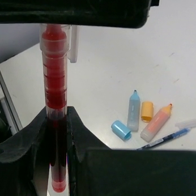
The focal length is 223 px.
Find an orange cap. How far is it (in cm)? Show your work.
Location: (147, 111)
Endpoints: (147, 101), (147, 122)
Size in the image = 122 - 101 = 21 px
Actual size ≈ 4.8 cm
Depth = focal length * actual size / size in the image = 223 * 4.8 / 21 = 51.0 cm
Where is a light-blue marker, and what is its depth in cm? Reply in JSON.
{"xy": [133, 109], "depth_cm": 49.9}
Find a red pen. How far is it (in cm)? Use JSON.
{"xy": [54, 78], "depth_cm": 9.3}
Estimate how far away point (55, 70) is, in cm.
9.0
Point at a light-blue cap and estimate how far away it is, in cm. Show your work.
Location: (120, 130)
Endpoints: (113, 122), (129, 138)
Size in the image = sqrt((129 - 113)^2 + (138 - 122)^2) = 23 px
Actual size ≈ 4.7 cm
Depth = focal length * actual size / size in the image = 223 * 4.7 / 23 = 45.6 cm
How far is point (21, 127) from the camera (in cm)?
55.7
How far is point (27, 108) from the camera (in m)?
0.59
